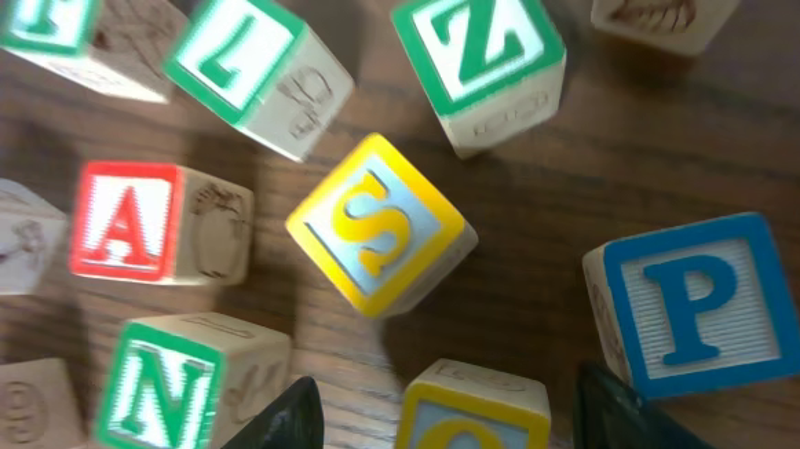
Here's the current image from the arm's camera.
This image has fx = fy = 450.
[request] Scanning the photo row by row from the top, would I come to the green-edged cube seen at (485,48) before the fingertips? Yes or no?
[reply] yes
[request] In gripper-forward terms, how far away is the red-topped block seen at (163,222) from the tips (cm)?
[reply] 2.7 cm
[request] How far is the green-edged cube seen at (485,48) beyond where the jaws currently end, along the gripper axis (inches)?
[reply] 1.3 in
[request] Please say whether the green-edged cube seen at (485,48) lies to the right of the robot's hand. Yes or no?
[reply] yes
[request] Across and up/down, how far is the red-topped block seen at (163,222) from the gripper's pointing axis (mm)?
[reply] 66 mm left, 32 mm up
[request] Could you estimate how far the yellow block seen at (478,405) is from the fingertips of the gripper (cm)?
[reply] 1.2 cm
